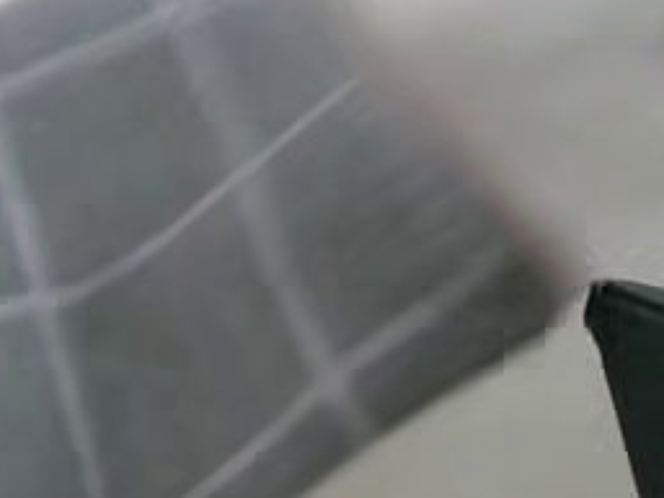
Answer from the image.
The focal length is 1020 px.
Operator: Pixel 613,310 is how far from the camera? Use m. Answer in JSON.
Robot: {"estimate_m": 0.101}
Operator: Note to self: check how much farther pixel 94,442 is from the camera than pixel 657,303. Use m. Answer in JSON.
Robot: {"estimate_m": 0.061}
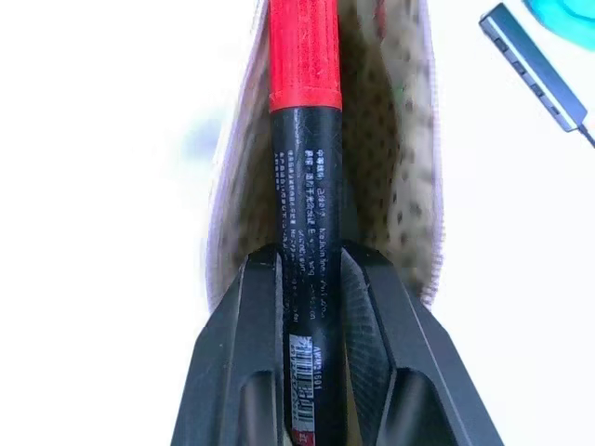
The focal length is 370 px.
Operator: Pixel 321,44 is how far from the camera? Use m. Answer in JSON.
Robot: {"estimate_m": 0.084}
Operator: Note to self: check how much farther pixel 291,115 is from the camera than pixel 442,343. Use m. Answer in JSON.
Robot: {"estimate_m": 0.023}
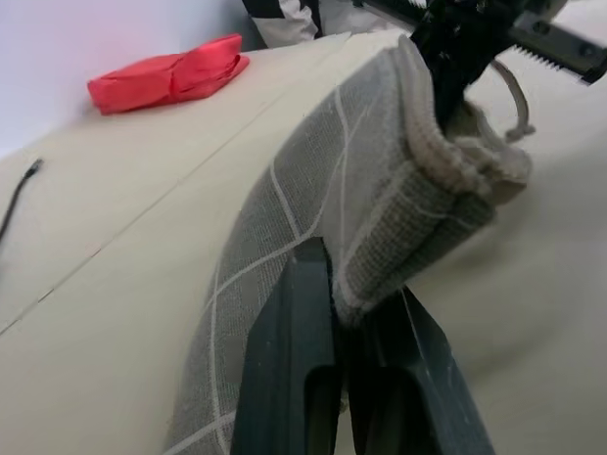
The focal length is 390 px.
Operator: Pixel 93,277 is how far from the camera? Use m. Answer in JSON.
Robot: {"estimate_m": 0.261}
Operator: Note to self: check how much farther pixel 539,194 is from the camera than pixel 527,365. Use m. Answer in JSON.
Robot: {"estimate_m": 0.074}
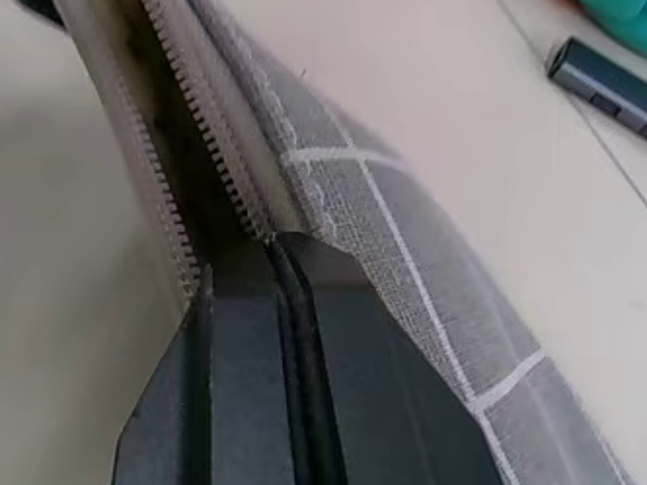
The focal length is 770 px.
Operator: Pixel 273,406 is how far from the camera? Use m. Answer in JSON.
Robot: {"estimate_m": 0.065}
Operator: Note to self: check how much farther pixel 628,69 is from the camera than pixel 209,287. Use m. Answer in JSON.
Robot: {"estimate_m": 0.273}
